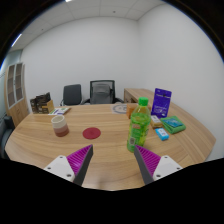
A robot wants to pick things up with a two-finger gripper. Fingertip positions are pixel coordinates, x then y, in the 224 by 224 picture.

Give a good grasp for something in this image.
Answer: [[159, 139], [168, 138]]

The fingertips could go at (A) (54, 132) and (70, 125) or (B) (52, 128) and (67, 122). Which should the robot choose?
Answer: B

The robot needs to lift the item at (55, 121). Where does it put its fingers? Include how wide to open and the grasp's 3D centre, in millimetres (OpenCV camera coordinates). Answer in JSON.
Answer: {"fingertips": [[51, 126], [67, 121]], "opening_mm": 90, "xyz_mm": [-262, 63, 370]}

